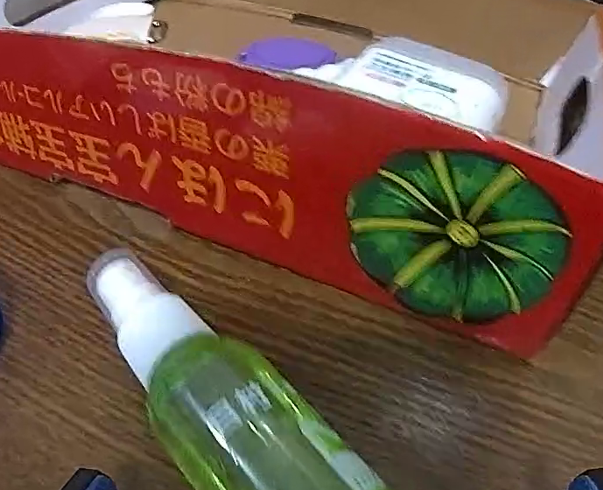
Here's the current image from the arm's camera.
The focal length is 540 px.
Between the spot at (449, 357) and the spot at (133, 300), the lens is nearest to the spot at (133, 300).
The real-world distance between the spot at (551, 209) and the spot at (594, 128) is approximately 7 cm.
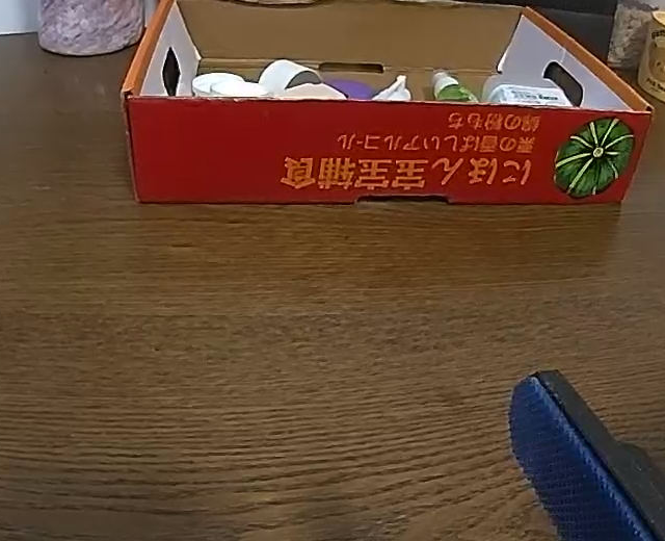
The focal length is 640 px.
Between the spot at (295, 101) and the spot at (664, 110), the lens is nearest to the spot at (295, 101).
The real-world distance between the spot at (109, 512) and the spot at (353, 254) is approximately 19 cm.
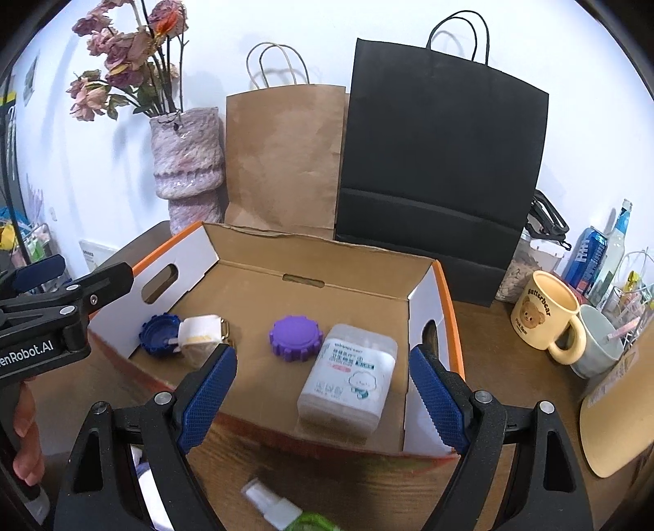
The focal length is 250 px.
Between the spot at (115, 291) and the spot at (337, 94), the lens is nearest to the spot at (115, 291).
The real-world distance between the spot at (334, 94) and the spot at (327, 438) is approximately 39 cm.
